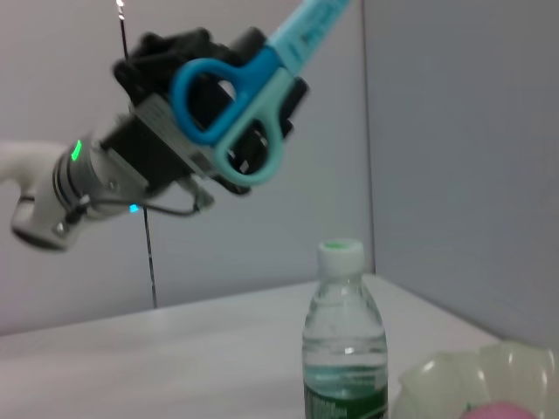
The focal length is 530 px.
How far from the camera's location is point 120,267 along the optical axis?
76.3 cm

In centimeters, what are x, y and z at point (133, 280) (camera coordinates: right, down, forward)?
(-22.1, 10.2, 77.3)

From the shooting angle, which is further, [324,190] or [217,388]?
[324,190]

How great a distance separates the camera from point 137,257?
0.77 m

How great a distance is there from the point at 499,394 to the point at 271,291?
414mm

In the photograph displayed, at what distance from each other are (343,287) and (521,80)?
1.078 ft

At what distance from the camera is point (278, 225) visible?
0.82 meters

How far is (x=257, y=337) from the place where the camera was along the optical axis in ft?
2.13

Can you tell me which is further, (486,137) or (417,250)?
(417,250)

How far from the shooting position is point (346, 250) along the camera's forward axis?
34.4 centimetres

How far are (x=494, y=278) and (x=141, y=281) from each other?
1.578ft

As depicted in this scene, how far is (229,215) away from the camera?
793 millimetres

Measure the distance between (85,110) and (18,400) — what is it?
36.3cm

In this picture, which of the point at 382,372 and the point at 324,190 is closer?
the point at 382,372

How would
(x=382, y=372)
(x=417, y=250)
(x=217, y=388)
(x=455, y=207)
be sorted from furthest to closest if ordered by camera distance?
1. (x=417, y=250)
2. (x=455, y=207)
3. (x=217, y=388)
4. (x=382, y=372)

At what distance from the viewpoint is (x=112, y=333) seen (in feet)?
2.24

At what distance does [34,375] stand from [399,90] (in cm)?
57.3

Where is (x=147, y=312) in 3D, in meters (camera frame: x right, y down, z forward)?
(-0.194, 0.144, 0.747)

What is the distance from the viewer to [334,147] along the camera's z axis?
32.16 inches

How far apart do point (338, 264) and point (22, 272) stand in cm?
53.5

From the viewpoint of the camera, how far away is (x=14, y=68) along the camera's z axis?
66.4 cm

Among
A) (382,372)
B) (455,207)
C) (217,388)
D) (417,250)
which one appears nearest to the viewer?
(382,372)

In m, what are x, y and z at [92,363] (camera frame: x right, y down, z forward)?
(-0.218, 0.173, 0.603)
